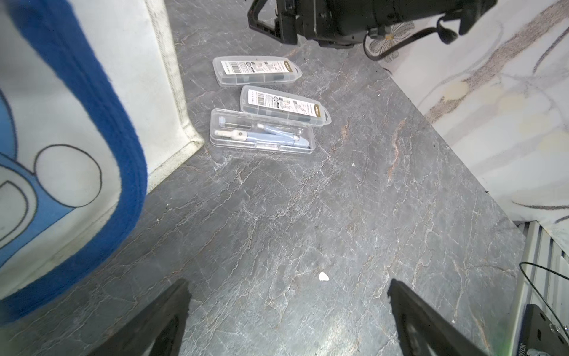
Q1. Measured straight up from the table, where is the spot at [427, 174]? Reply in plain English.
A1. Its height is 0.0 cm.

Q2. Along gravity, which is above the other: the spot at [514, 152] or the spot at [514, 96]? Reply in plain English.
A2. The spot at [514, 96] is higher.

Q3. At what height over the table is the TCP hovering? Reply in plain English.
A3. The tips are 11.3 cm up.

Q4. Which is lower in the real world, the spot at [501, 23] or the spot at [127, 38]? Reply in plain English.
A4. The spot at [127, 38] is lower.

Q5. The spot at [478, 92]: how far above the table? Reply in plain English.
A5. It's 7.3 cm up.

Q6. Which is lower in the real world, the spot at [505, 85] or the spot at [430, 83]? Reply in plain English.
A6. The spot at [430, 83] is lower.

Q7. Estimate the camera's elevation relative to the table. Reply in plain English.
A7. The camera is at 21.3 cm.

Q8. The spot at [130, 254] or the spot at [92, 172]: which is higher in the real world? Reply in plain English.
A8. The spot at [92, 172] is higher.

